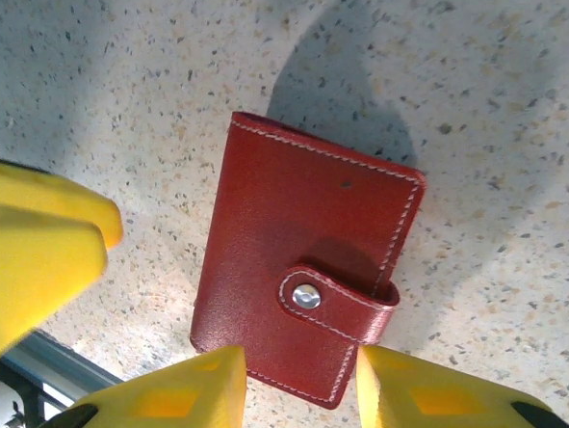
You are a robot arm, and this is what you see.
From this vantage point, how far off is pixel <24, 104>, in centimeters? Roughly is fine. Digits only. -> 21
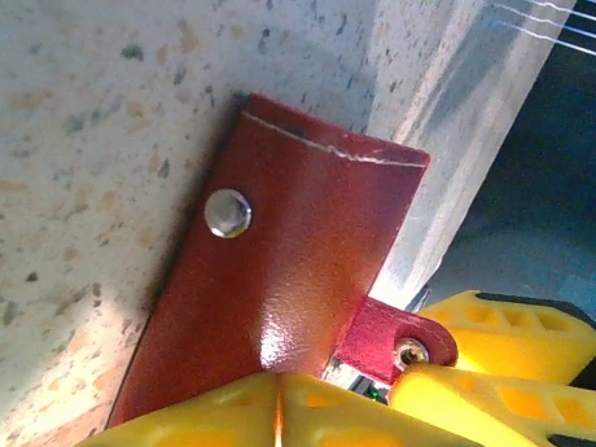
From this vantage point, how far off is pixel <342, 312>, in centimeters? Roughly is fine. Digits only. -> 10
